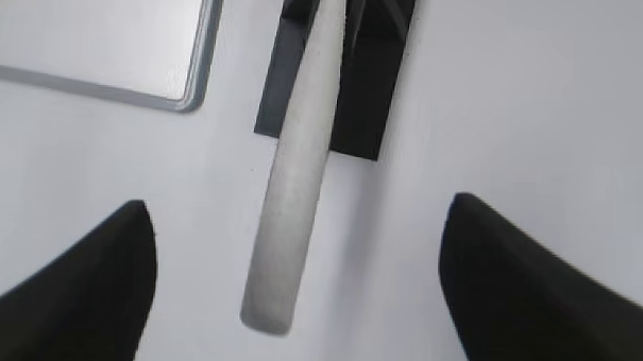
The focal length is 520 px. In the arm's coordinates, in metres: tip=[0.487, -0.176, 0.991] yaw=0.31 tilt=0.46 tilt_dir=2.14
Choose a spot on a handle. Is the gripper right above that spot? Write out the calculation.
Handle: at (298, 183)
Going straight down, the gripper lands at: (319, 203)
Offset right in the image ≈ -0.007 m
Offset up in the image ≈ 0.008 m
Image right, in the arm's axes = (cos(yaw), sin(yaw)) = (cos(0.31), sin(0.31)) = (0.952, 0.305)
Image up, in the arm's axes = (-sin(yaw), cos(yaw)) = (-0.305, 0.952)
Move = offset right * image right + offset up * image up = -0.007 * (0.952, 0.305) + 0.008 * (-0.305, 0.952) = (-0.009, 0.005) m
Target = tip + move = (0.487, -0.176) + (-0.009, 0.005) = (0.478, -0.171) m
Length of the move = sqrt((-0.009)^2 + 0.005^2) = 0.010 m
Lined up (within 0.02 m)? 0.010 < 0.02, so yes
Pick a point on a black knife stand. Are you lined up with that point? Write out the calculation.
Black knife stand: at (350, 33)
Going straight down, the gripper lands at: (319, 203)
Offset right in the image ≈ 0.011 m
Offset up in the image ≈ 0.064 m
Image right, in the arm's axes = (cos(yaw), sin(yaw)) = (cos(0.31), sin(0.31)) = (0.952, 0.305)
Image up, in the arm's axes = (-sin(yaw), cos(yaw)) = (-0.305, 0.952)
Move = offset right * image right + offset up * image up = 0.011 * (0.952, 0.305) + 0.064 * (-0.305, 0.952) = (-0.009, 0.064) m
Target = tip + move = (0.487, -0.176) + (-0.009, 0.064) = (0.478, -0.112) m
Length of the move = sqrt((-0.009)^2 + 0.064^2) = 0.065 m
Lined up (within 0.02 m)? 0.065 >= 0.02, so no
